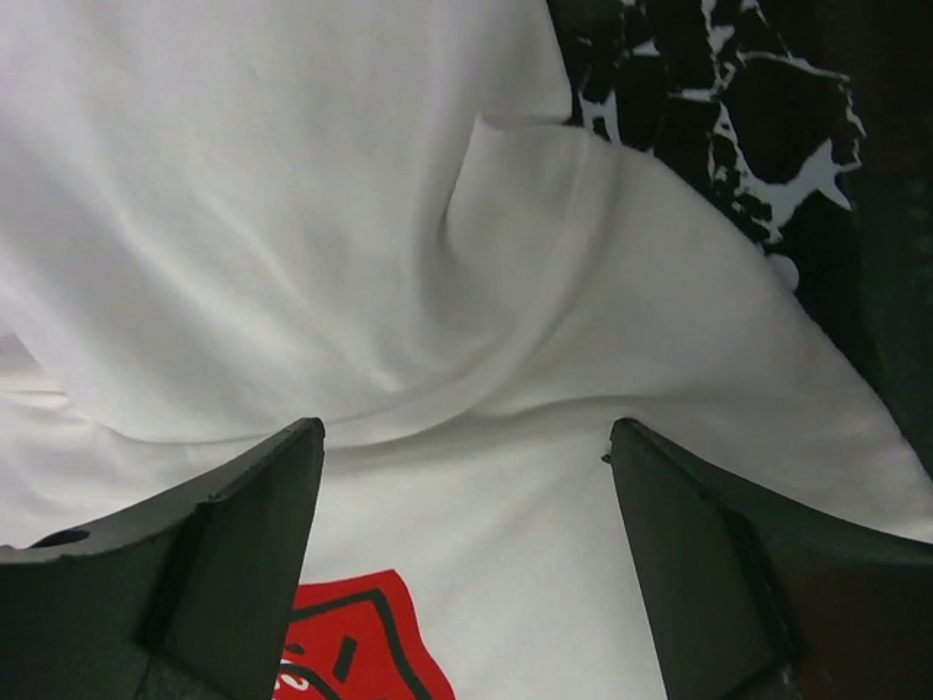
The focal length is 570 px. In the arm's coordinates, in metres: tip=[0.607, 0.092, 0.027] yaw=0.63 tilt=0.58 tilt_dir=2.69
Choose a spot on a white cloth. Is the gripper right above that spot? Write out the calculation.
White cloth: at (283, 210)
Where the gripper would land: (477, 412)
Gap right in the image ~ -0.054 m
Gap up in the image ~ 0.054 m
Image right, in the arm's axes = (cos(yaw), sin(yaw)) = (cos(0.63), sin(0.63)) = (0.808, 0.589)
Image up, in the arm's axes = (-sin(yaw), cos(yaw)) = (-0.589, 0.808)
Move = gap right * image right + gap up * image up = -0.054 * (0.808, 0.589) + 0.054 * (-0.589, 0.808) = (-0.075, 0.012) m
Goal = tip + move = (0.607, 0.092) + (-0.075, 0.012) = (0.532, 0.104) m
Distance to move = sqrt((-0.075)**2 + 0.012**2) = 0.076 m
Lined up (within 0.02 m)? 0.076 >= 0.02, so no
